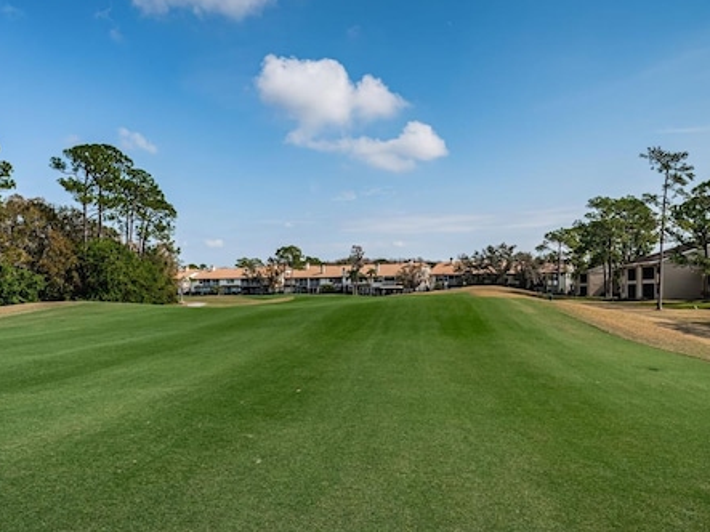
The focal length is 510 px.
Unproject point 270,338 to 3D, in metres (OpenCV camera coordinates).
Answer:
(-2.51, 2.16, 14.87)

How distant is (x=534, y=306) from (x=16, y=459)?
80.9 ft

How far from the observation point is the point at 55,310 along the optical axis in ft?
95.4

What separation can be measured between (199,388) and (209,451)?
3253 mm

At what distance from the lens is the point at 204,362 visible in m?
11.0

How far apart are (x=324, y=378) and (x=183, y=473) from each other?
476cm

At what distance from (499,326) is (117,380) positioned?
43.8 feet

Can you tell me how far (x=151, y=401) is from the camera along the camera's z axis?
7442mm

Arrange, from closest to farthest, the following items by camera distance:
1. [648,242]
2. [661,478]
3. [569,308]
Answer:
[661,478] < [569,308] < [648,242]

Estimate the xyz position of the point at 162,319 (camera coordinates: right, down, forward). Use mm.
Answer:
(-8423, 2367, 21987)

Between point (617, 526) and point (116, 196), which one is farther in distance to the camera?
point (116, 196)

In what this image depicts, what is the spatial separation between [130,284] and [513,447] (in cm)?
4549

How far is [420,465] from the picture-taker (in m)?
5.03

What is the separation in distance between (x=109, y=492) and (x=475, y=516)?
298 centimetres

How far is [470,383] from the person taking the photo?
9148mm

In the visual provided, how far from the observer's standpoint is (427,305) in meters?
24.5

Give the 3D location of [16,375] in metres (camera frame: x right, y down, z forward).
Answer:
(-6.48, 2.11, 9.54)

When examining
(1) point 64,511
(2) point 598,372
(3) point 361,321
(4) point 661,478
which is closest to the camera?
(1) point 64,511

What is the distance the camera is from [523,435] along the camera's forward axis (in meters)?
6.11

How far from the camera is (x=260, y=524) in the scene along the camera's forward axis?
12.1 ft

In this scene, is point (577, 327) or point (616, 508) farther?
point (577, 327)

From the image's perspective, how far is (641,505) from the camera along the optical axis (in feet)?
13.9

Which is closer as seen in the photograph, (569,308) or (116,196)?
(569,308)
